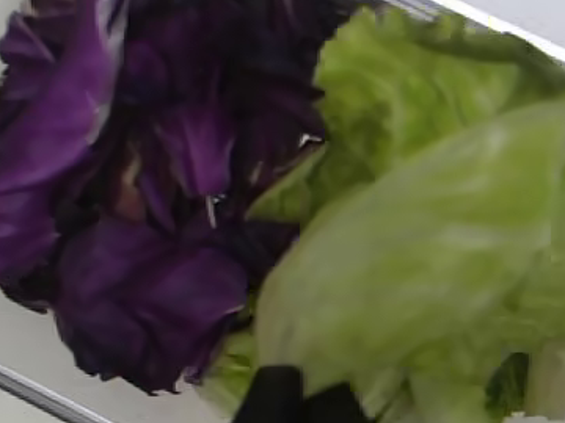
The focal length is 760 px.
depth from camera for the surface at (x=38, y=152)
Tell me briefly. -> Depth: 199 millimetres.
At what distance from the camera does the light green lettuce leaf at (x=457, y=243) appear? Answer in a sentence. -> The light green lettuce leaf at (x=457, y=243) sits about 112 millimetres away.
Please compute the straight-line distance between the light green lettuce leaf at (x=457, y=243) and the surface at (x=388, y=251). Answer in a sentence. -> It's about 10 millimetres.
